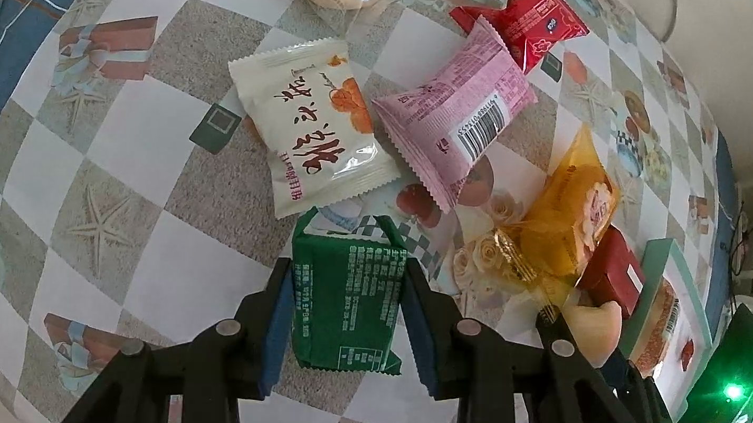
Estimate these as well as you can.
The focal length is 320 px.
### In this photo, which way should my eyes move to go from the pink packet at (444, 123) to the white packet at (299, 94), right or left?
left

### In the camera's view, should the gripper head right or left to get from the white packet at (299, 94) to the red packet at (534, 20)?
right

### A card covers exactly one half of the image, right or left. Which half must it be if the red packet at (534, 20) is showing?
left

